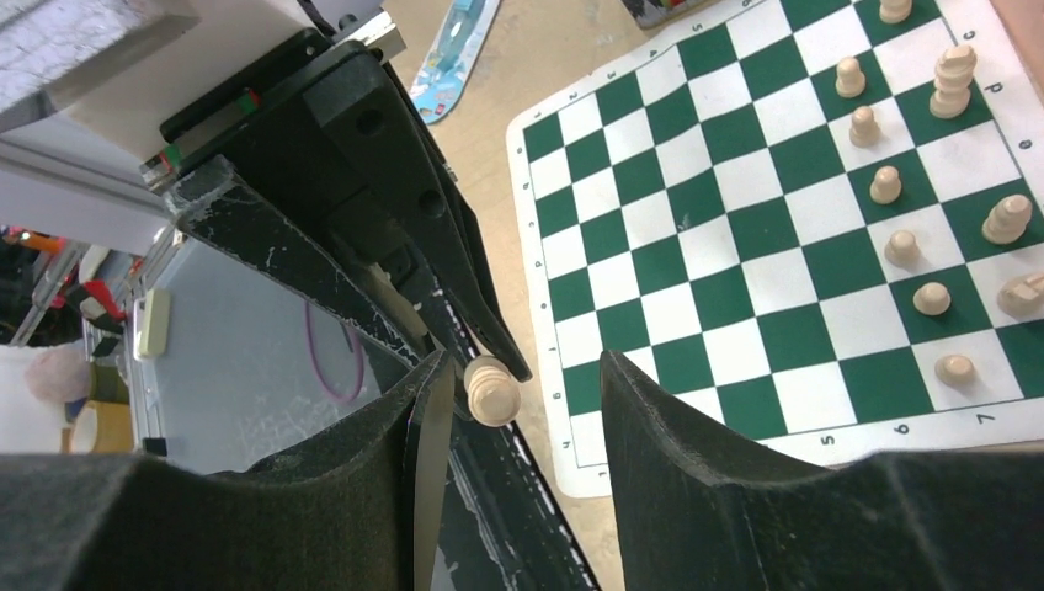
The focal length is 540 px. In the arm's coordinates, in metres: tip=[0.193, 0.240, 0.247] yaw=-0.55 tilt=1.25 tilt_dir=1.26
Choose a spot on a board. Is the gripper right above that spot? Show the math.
Board: pixel (704, 228)
Going straight down, the gripper lands at: (743, 412)
Gap right in the image ≈ -0.011 m
Gap up in the image ≈ 0.126 m
Image right, in the arm's axes = (cos(yaw), sin(yaw)) = (cos(-0.55), sin(-0.55)) = (0.853, -0.523)
Image up, in the arm's axes = (-sin(yaw), cos(yaw)) = (0.523, 0.853)
Move = gap right * image right + gap up * image up = -0.011 * (0.853, -0.523) + 0.126 * (0.523, 0.853) = (0.057, 0.113) m
Goal = tip + move = (0.193, 0.240) + (0.057, 0.113) = (0.250, 0.353) m
Length of the move = sqrt(0.057^2 + 0.113^2) = 0.127 m
Lined up (within 0.02 m)? 0.127 >= 0.02, so no
